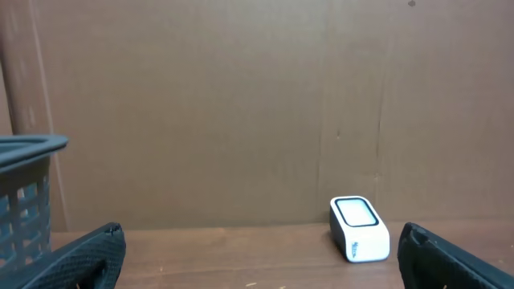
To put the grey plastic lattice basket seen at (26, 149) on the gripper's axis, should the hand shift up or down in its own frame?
Down.
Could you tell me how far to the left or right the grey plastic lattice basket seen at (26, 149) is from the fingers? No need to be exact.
Left by 20 cm.
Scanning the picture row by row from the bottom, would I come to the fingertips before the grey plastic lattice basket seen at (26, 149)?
Yes.
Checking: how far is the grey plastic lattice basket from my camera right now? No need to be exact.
22 cm.
